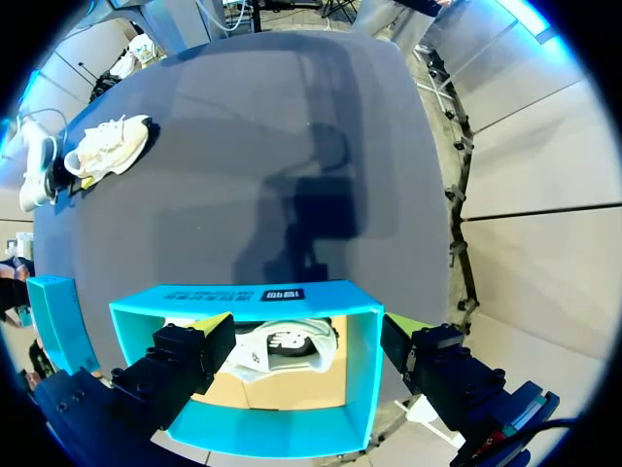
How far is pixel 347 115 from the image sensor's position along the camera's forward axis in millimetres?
349

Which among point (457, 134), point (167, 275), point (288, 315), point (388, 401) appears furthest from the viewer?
point (457, 134)

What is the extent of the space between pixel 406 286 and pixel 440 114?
1.643 meters

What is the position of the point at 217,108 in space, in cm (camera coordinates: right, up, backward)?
(-18.8, 26.4, -32.7)

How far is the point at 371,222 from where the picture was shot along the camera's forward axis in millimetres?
350

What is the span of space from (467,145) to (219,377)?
1930mm

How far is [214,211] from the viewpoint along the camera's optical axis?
0.328m

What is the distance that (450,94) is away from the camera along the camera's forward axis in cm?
119.2

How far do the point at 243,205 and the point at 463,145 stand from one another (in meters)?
1.691

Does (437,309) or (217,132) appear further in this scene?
(437,309)

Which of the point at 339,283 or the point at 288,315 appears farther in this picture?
the point at 339,283

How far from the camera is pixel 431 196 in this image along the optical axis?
36.2 centimetres

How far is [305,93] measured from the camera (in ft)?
1.122

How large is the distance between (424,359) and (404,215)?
13.30 inches

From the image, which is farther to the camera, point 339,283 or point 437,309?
point 437,309

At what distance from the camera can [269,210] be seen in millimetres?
336

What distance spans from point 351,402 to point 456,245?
48.25 inches

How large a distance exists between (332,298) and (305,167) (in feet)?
0.723

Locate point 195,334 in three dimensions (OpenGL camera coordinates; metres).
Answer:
(-0.050, -0.042, -0.073)

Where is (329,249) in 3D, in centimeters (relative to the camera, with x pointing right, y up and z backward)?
(3.4, -1.9, -34.3)

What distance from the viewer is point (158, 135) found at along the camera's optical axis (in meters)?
0.316

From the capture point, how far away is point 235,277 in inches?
12.99

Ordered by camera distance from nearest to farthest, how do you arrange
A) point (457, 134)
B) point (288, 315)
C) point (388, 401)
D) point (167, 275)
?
point (288, 315) → point (167, 275) → point (388, 401) → point (457, 134)
